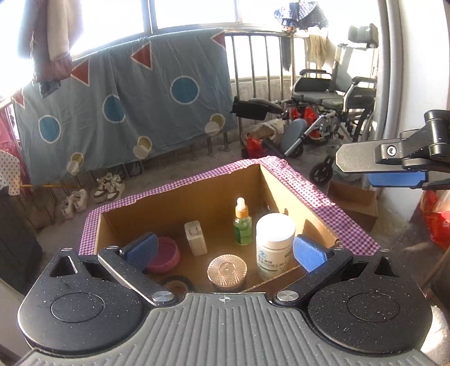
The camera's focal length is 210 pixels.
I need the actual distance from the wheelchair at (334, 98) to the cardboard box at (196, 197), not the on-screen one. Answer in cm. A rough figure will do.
About 113 centimeters.
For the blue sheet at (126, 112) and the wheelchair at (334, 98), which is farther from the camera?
The blue sheet.
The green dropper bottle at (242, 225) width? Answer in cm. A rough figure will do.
About 3 centimeters.
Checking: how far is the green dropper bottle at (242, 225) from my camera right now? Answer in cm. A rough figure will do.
About 33 centimeters.
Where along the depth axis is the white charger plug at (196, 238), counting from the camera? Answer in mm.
About 320 millimeters.
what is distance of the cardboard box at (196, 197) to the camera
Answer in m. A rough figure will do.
About 0.36 meters.
